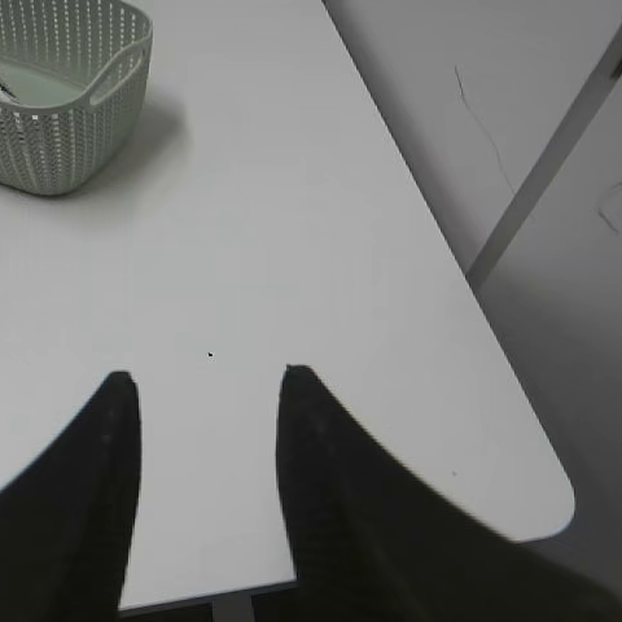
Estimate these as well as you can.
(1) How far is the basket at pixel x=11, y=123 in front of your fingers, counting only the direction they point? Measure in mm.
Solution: 312 millimeters.
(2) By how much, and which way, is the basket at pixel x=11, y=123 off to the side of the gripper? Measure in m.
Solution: Left by 0.121 meters.
